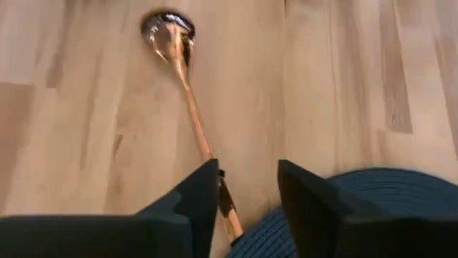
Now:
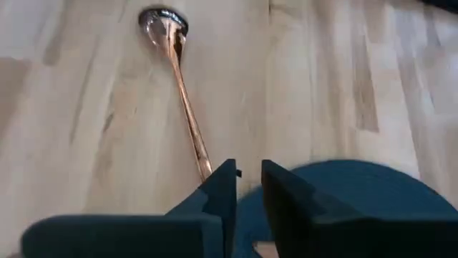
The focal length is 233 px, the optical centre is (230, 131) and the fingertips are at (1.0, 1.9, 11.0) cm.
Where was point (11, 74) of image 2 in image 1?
[12, 101]
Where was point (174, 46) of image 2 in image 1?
[181, 52]
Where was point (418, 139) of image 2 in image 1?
out of view
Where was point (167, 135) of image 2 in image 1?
[178, 152]
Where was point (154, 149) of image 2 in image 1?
[167, 169]
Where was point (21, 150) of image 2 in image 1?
[32, 181]
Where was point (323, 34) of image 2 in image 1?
[346, 19]
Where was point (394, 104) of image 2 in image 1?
[431, 98]
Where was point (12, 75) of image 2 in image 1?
[14, 102]
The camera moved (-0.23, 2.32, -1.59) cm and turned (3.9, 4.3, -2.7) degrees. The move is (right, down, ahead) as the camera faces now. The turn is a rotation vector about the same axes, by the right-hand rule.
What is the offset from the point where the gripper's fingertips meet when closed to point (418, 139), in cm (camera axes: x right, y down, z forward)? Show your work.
Match in image 1: out of view, so can't triangulate
Depth ≈ 26.7 cm
Right of the camera ≈ 21.9 cm
Down from the camera ≈ 1.0 cm
From the fingertips = (right, down, depth) - fingertips = (21.9, 1.0, 26.7) - (1.0, 1.9, 11.0) = (20.9, -0.9, 15.7) cm
Between the fingers? no
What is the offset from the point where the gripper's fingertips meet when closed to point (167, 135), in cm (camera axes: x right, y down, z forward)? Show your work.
Match in image 1: (178, 152)
Lens distortion: small
Without the rotation = (178, 152) rotated by (-3.9, -4.3, 2.7) degrees = (157, 166)
Shift in y = 166 - 135 = 31 px
Pixels from centre = 166 - 131 = 35 px
Depth = (focal length × move down - pixels from centre × move ahead) / shift = (233 × 2.32 - 35 × (-1.59)) / 31 = (540.56 - (-55.65)) / 31 = 596.21 / 31 = 19.2 cm
Right of the camera = (x - centre x) × depth / focal length = (167 - 230) × 19.2 / 233 = -5.2 cm
Down from the camera = (y - centre y) × depth / focal length = (135 - 131) × 19.2 / 233 = 0.3 cm
From the fingertips = (right, down, depth) - fingertips = (-5.2, 0.3, 19.2) - (1.0, 1.9, 11.0) = (-6.2, -1.6, 8.2) cm
Between the fingers? no
